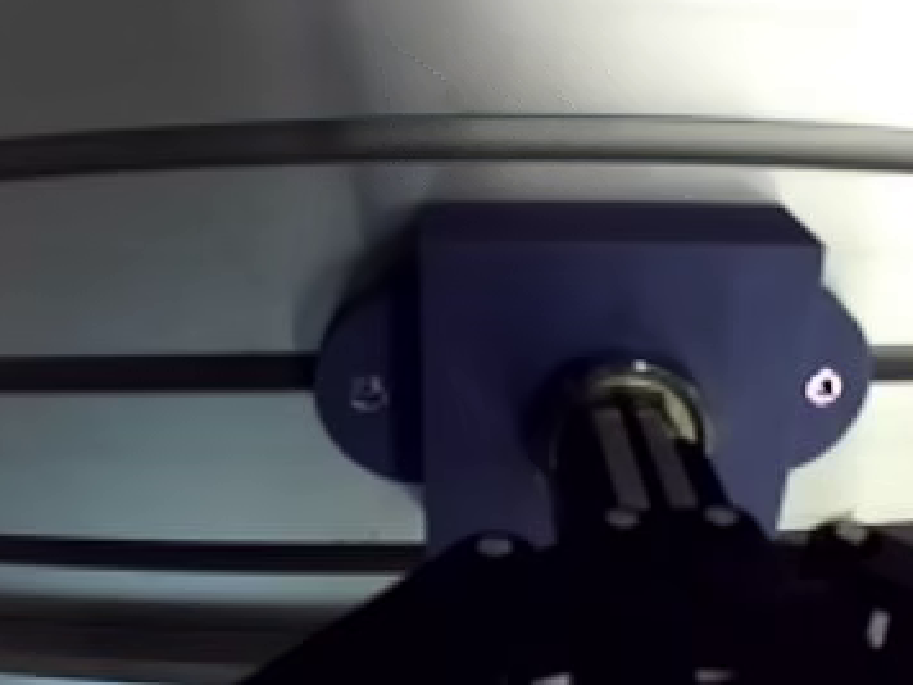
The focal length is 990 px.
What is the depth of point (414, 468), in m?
0.206
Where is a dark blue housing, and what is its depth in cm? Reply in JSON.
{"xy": [498, 311], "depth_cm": 17.8}
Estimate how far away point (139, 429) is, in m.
0.215
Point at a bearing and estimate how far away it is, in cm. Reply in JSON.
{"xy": [639, 378], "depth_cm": 17.8}
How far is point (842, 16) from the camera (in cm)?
17.6
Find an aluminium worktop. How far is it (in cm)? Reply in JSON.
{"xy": [14, 250], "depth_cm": 19.5}
